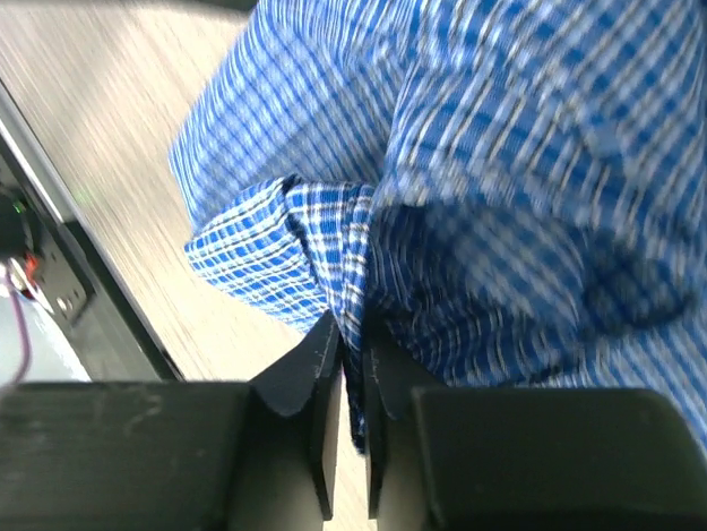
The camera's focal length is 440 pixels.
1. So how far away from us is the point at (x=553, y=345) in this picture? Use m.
About 0.142 m.
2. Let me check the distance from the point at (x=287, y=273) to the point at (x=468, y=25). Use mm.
The distance is about 105 mm.
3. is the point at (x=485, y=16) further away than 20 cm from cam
no
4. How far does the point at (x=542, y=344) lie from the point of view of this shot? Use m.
0.143 m from the camera.
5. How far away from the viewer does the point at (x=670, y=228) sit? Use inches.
That's 4.9 in.
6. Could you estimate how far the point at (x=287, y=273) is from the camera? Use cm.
That's 17.5 cm.
